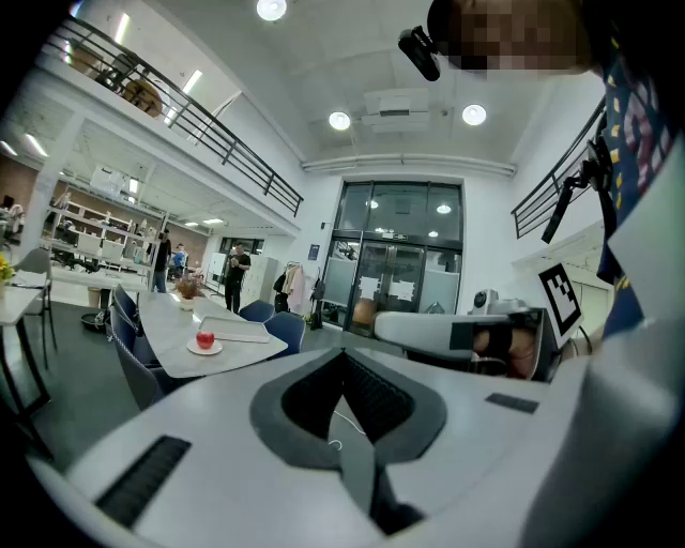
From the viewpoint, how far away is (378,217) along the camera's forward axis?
405.8 cm

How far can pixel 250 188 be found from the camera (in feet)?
9.130

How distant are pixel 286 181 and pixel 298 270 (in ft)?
8.253

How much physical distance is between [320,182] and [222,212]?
2.961m

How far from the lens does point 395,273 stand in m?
3.689

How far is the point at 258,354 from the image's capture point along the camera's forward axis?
2.069 feet

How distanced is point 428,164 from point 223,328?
4.902m

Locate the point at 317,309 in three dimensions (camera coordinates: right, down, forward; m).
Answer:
(-0.640, 0.914, 3.973)

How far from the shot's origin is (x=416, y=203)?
3756 mm

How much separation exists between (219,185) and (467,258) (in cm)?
499.1

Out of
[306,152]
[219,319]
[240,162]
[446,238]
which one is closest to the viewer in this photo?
[219,319]

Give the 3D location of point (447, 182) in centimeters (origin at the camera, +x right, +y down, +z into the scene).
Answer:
(269.4, -234.3, 339.6)

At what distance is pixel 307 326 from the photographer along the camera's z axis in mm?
3534

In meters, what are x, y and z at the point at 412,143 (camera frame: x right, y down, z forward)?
(1.869, -3.484, 3.448)

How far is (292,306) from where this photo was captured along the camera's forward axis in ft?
12.627

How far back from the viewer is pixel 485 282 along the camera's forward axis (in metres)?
2.696

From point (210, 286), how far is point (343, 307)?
17.028ft

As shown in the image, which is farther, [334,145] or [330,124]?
[334,145]

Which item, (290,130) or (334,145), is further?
(334,145)

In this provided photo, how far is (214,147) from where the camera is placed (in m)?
2.055

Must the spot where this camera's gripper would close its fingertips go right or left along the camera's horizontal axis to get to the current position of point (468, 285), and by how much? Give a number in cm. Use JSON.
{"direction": "right", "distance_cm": 256.4}

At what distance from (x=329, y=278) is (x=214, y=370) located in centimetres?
383.7

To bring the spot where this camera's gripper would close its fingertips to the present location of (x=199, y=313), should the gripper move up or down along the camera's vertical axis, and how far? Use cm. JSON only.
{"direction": "down", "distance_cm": 21.0}

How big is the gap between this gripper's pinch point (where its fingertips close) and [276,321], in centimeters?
122.3

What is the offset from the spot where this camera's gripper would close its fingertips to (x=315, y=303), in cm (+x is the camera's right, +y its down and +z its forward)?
(-71.3, 71.0, 393.6)

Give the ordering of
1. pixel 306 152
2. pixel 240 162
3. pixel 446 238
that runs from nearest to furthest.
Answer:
1. pixel 240 162
2. pixel 446 238
3. pixel 306 152
